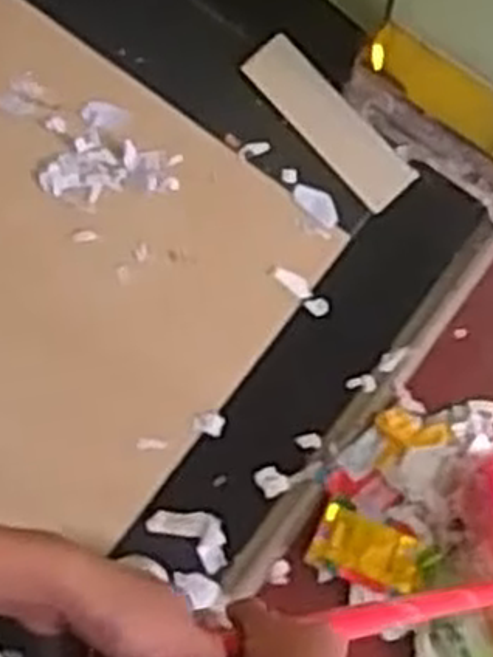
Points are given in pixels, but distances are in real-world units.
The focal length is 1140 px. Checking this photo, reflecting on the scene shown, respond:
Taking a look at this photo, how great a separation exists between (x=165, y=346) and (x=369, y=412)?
266 mm

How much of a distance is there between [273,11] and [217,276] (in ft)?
1.18

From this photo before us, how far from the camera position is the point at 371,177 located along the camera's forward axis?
1.44m

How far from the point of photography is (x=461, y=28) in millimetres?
1364

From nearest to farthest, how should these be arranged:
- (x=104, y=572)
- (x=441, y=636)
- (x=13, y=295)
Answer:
1. (x=104, y=572)
2. (x=441, y=636)
3. (x=13, y=295)

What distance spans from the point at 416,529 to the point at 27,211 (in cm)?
62.0

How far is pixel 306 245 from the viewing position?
145.0cm

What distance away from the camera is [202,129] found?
4.849ft

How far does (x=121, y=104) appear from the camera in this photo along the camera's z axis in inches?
58.58

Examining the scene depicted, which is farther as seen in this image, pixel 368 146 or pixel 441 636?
pixel 368 146

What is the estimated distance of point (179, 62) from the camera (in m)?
1.49

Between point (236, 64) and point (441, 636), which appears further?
point (236, 64)

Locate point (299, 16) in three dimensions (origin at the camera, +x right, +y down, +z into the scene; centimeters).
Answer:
(6.9, -40.9, 146.9)

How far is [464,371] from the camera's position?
4.604 ft

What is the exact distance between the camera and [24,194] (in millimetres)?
1465

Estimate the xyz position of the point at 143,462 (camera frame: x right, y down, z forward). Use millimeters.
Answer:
(-122, 158, 1400)

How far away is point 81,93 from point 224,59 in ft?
0.63

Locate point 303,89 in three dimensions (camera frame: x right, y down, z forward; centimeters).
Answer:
(7.3, -31.3, 147.1)

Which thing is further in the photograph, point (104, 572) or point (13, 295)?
point (13, 295)

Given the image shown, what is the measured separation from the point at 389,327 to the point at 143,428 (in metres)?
0.32

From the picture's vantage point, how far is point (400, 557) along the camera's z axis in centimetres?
134.3

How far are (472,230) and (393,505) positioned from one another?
0.36m

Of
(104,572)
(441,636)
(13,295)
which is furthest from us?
(13,295)
